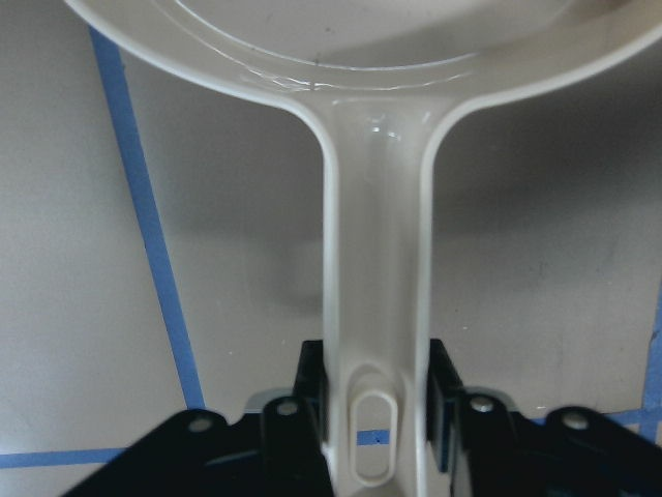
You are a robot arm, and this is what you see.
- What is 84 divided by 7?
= 84 divided by 7 is 12.
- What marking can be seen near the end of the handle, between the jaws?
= There is a long, rounded oval outline with an opening inside it.
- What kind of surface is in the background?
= A plain greyish flat surface with tape on it.
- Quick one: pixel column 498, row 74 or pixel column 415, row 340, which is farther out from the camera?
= pixel column 498, row 74
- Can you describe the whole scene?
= A black two-jawed gripper is at the bottom of the view, on either side of the handle of a glossy, pale utensil. The utensil's wide, rounded part is at the top and runs out of view. Behind it is a grey surface marked with strips of blue tape.
